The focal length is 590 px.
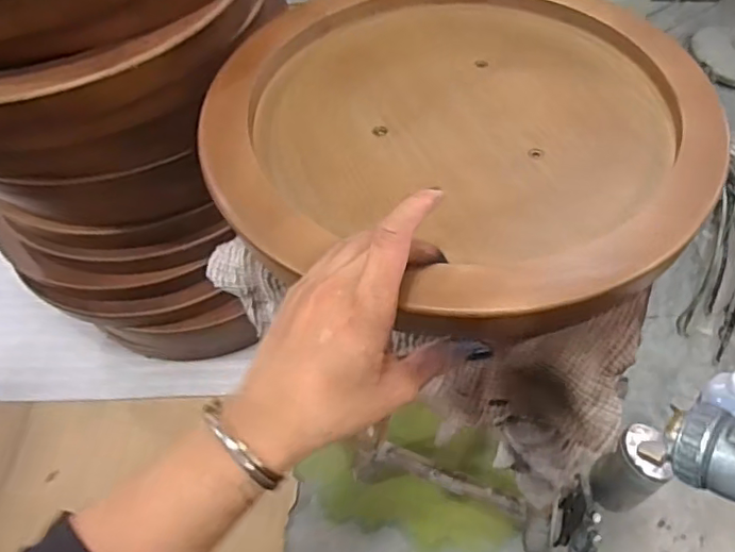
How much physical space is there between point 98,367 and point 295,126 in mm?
733

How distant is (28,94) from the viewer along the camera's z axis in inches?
20.78

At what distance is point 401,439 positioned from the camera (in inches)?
35.83

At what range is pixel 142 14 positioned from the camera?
0.553 metres

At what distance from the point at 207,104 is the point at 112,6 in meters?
0.123

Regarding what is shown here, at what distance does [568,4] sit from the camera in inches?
22.16

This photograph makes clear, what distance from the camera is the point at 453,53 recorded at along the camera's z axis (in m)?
0.553

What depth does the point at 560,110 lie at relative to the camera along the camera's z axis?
48.8 cm

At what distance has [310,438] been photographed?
1.090ft

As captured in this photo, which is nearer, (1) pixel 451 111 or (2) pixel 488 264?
(2) pixel 488 264

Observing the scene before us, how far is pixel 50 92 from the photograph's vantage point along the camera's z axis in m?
0.533

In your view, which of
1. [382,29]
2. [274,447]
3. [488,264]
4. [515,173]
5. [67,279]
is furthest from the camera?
[67,279]

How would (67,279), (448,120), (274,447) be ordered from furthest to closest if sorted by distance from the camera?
1. (67,279)
2. (448,120)
3. (274,447)

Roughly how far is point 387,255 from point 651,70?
34.0cm

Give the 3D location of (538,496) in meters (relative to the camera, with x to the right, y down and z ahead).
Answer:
(0.178, 0.223, 0.600)

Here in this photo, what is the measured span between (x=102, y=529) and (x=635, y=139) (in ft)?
1.409

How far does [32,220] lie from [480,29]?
0.643m

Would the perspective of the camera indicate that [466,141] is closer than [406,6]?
Yes

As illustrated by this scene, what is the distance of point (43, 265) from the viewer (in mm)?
902

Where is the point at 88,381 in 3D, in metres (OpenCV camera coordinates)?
(-0.434, 0.165, 1.077)

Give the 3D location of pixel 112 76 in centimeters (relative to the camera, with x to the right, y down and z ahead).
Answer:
(-21.2, -17.4, 54.9)

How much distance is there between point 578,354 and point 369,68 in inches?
12.91

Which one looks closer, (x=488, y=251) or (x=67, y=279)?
(x=488, y=251)
